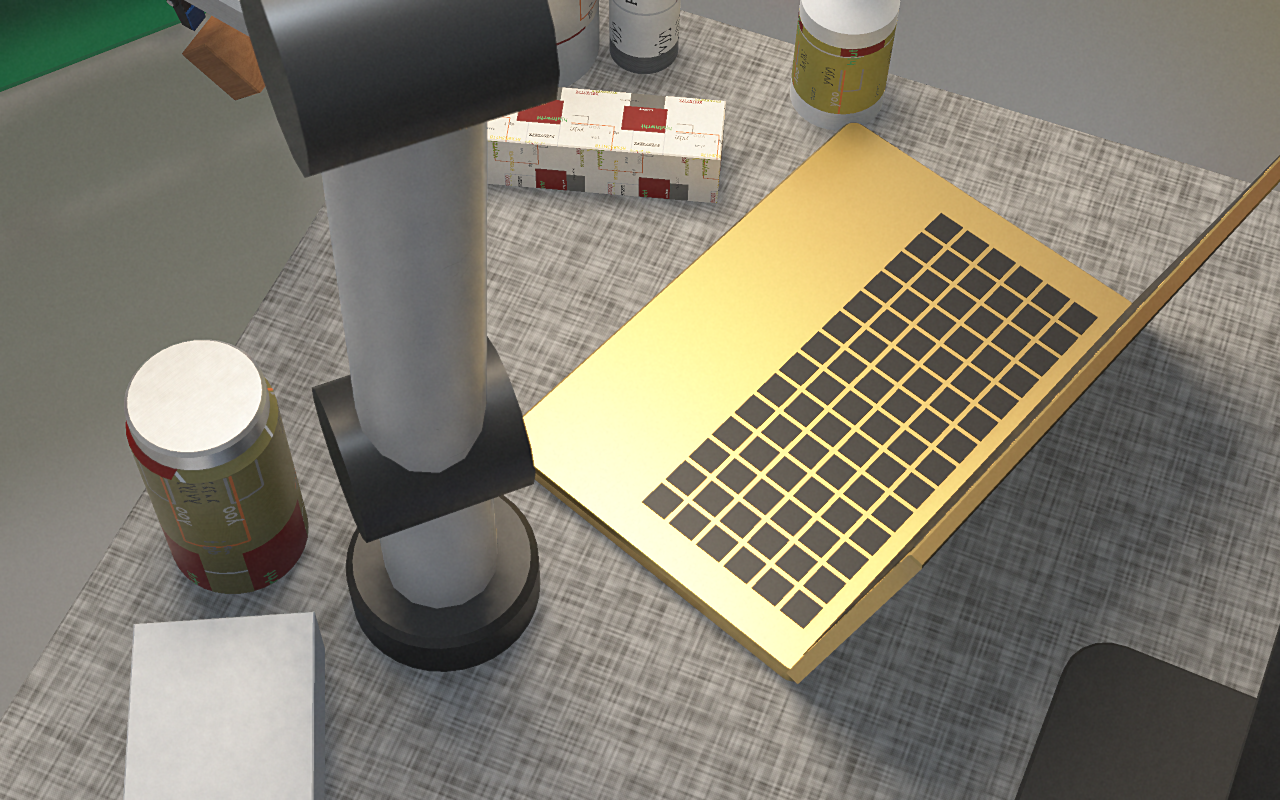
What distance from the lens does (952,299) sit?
43.94 inches

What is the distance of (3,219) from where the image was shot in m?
2.132

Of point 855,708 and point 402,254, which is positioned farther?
point 855,708

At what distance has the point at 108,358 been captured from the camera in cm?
203.6

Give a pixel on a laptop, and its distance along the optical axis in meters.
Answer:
(834, 393), 1.081 meters

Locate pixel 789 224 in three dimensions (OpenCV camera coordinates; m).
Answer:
(0.087, -0.102, 1.145)

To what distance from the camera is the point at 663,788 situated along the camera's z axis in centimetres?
96.9

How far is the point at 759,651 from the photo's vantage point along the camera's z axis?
0.999 metres

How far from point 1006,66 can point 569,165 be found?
123.8 centimetres

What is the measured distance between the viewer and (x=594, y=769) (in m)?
0.974

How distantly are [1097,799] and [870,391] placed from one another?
0.254 meters

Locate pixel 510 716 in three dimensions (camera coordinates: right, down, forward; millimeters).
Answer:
(-65, 159, 988)

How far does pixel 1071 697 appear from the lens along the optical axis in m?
0.987

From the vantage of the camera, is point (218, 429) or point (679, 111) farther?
point (679, 111)

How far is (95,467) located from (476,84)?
57.81 inches

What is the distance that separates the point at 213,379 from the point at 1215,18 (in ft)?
5.583

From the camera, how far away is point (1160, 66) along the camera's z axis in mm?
2275

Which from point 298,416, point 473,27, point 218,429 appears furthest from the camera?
point 298,416
